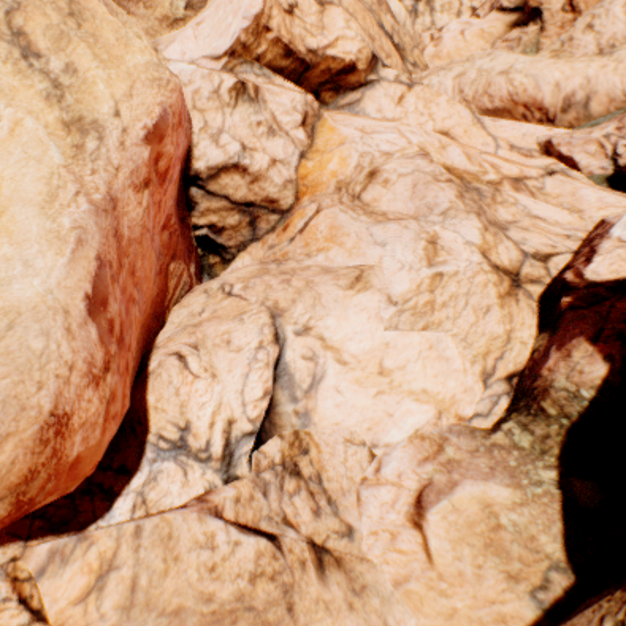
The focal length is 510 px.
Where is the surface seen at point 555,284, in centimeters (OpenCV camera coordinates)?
(470, -65, 1058)

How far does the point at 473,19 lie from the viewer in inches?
1449

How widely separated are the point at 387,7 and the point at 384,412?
84.5 ft

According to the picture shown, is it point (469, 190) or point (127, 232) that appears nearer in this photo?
point (127, 232)

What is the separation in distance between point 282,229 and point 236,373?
495 centimetres

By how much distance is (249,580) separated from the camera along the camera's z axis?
25.4ft

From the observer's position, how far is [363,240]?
439 inches

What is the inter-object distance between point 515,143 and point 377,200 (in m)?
6.02

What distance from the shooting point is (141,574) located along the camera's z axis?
7.61 metres

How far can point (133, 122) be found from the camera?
705 cm

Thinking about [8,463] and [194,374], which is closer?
[8,463]

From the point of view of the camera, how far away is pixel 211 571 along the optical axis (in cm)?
774

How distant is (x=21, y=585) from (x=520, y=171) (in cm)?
1369

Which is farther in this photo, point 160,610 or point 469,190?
point 469,190

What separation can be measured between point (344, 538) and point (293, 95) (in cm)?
1079

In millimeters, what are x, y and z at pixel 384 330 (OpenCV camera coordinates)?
(1338, 272, 10206)

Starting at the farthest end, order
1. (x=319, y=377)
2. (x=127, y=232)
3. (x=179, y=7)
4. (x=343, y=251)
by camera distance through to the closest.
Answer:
(x=179, y=7) → (x=343, y=251) → (x=319, y=377) → (x=127, y=232)

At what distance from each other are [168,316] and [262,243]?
11.9 feet

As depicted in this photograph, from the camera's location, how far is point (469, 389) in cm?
1014

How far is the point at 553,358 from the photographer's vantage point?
973cm

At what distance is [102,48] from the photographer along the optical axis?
7275 millimetres

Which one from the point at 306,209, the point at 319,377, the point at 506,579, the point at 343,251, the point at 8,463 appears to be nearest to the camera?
the point at 8,463

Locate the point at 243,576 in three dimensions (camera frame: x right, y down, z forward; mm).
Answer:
(-1054, 3729, 7762)
